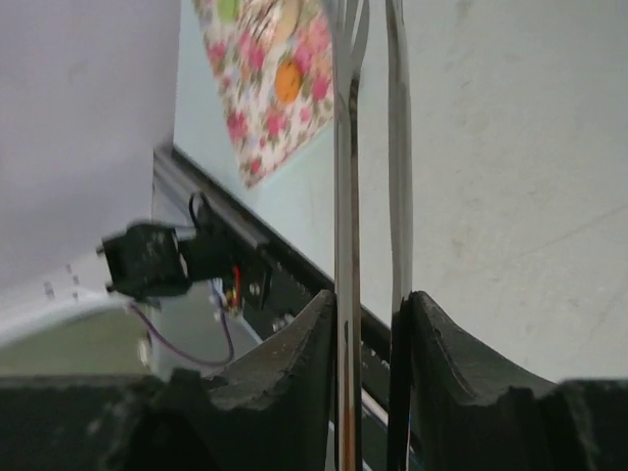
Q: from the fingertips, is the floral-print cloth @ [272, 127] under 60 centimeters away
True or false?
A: true
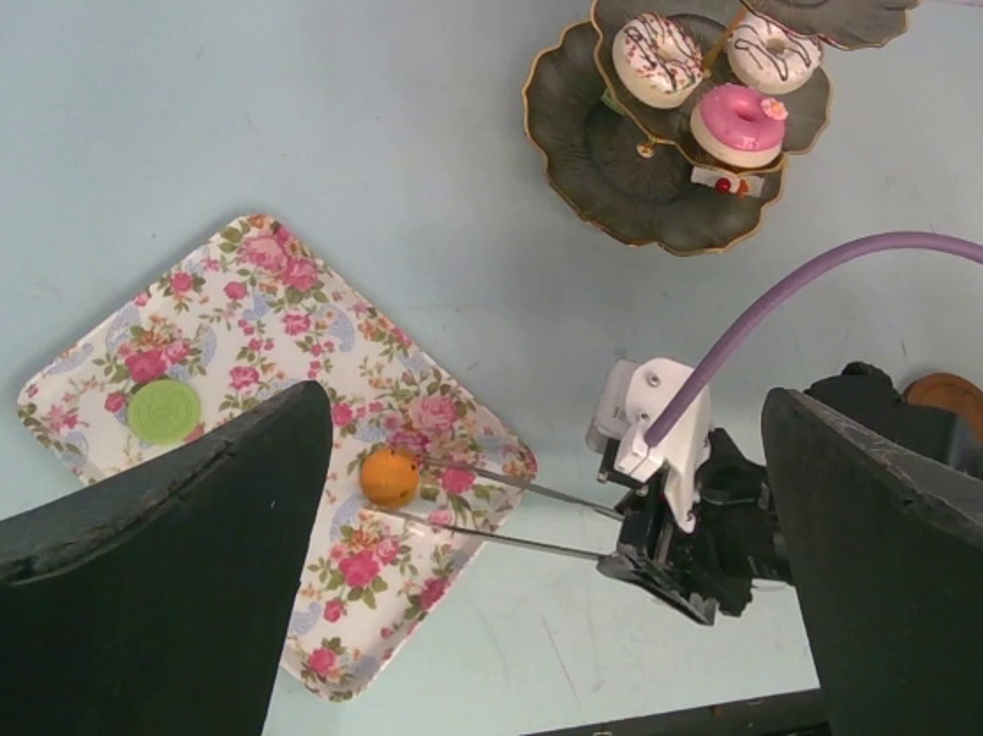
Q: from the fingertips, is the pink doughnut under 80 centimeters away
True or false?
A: true
